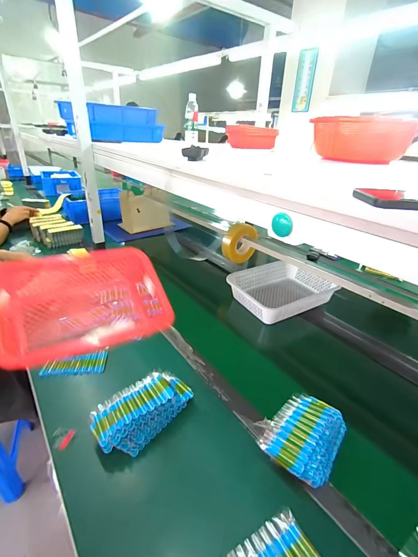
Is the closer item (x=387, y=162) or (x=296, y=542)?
(x=296, y=542)

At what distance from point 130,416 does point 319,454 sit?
1.159 feet

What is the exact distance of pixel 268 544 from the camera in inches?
16.80

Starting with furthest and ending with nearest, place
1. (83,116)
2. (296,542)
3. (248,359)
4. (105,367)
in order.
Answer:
(83,116), (248,359), (105,367), (296,542)

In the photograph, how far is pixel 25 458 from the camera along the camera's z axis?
113.7cm

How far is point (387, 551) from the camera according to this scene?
434 mm

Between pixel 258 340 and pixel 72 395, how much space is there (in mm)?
579

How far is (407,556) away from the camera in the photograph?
0.421m

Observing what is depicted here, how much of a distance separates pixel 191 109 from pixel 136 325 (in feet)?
4.371

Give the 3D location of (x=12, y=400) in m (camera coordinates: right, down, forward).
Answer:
(-0.639, 0.398, 0.921)

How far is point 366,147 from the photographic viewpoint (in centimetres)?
93.2

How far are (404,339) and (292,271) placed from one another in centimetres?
111.9

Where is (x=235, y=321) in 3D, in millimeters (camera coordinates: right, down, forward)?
(97, 157, 1034)

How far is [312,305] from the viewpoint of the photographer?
978 millimetres

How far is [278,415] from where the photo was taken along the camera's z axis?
0.569m

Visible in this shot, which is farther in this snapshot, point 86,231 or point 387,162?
point 86,231

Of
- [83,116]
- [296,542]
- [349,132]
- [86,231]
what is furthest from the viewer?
[86,231]

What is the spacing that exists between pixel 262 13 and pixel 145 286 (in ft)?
4.956

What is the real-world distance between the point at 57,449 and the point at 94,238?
0.870 meters

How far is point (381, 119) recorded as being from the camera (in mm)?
872

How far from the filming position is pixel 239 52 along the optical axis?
5.668 ft

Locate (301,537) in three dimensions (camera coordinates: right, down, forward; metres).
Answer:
(0.142, 0.398, 0.435)

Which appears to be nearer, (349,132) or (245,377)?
(245,377)
